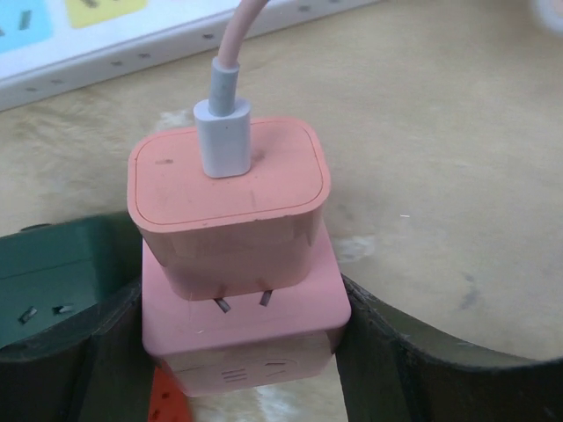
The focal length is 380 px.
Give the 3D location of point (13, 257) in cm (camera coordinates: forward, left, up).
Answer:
(12.6, 9.4, -1.6)

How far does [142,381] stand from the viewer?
10.6cm

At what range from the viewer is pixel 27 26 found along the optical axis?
5.88 inches

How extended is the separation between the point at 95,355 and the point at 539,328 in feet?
0.65

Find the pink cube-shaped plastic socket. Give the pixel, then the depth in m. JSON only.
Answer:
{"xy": [287, 308], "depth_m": 0.106}

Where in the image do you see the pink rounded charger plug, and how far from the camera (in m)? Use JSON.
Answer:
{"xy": [225, 211], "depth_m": 0.081}

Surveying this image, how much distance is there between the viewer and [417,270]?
0.19 meters

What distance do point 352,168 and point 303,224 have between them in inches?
4.05

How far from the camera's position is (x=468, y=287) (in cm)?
18.7

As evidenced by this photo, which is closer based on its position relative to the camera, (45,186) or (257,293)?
(257,293)

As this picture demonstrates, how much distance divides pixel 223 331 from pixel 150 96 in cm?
12.8

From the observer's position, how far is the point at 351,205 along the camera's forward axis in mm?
184

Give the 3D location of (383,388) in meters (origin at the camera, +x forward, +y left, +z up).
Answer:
(0.088, -0.023, -0.040)

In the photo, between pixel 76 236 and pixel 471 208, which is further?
pixel 471 208

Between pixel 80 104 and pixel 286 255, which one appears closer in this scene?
pixel 286 255

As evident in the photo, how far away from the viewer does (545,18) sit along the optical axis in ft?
0.57

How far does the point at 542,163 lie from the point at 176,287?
173mm

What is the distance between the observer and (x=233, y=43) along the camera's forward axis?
7.4cm

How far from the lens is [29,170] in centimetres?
18.4
